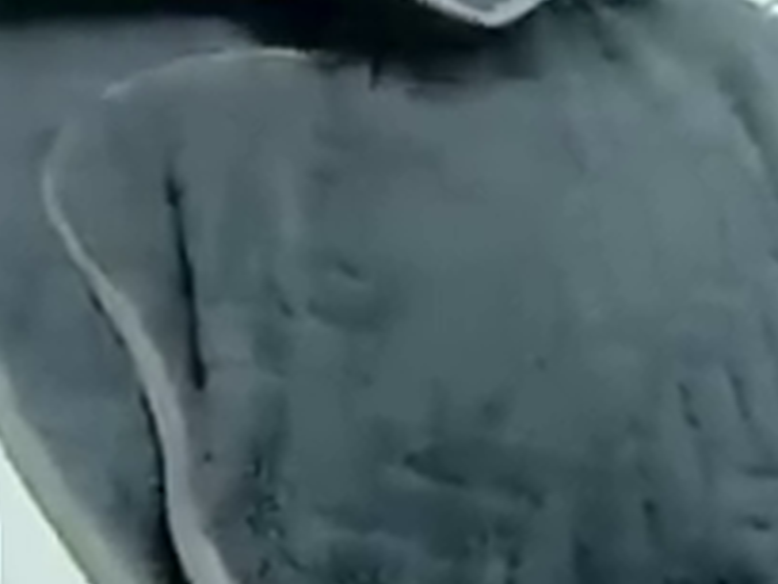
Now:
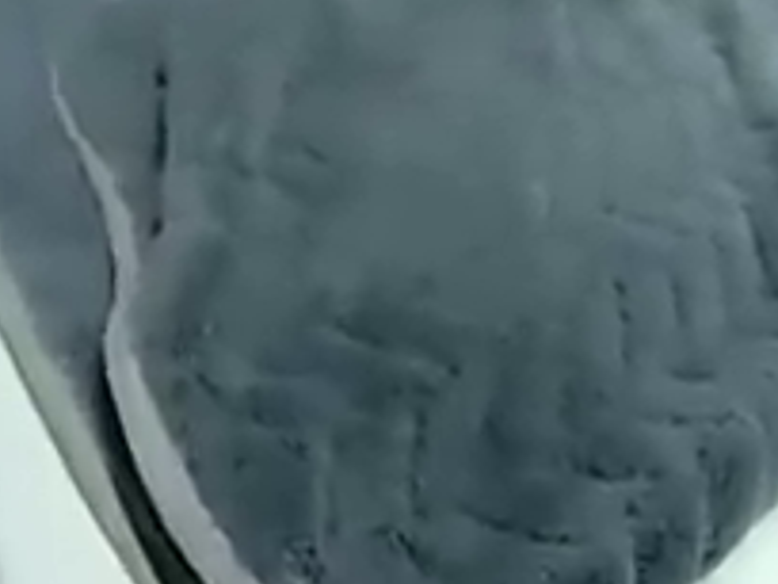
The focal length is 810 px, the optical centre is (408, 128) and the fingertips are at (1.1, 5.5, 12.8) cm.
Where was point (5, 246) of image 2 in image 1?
[18, 391]
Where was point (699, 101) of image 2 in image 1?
[727, 171]
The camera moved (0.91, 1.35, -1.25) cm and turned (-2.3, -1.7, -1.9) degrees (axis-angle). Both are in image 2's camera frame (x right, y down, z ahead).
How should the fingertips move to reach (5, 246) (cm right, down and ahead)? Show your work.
Match in image 1: (18, 391)
Lens distortion: too large to triangulate
Depth by eye ≈ 16.9 cm
Right of the camera ≈ -9.3 cm
Down from the camera ≈ 2.7 cm
From the fingertips = (right, down, depth) − fingertips = (-9.3, 2.7, 16.9) − (1.1, 5.5, 12.8) = (-10.4, -2.8, 4.1) cm
Would the fingertips close on that exact spot? no
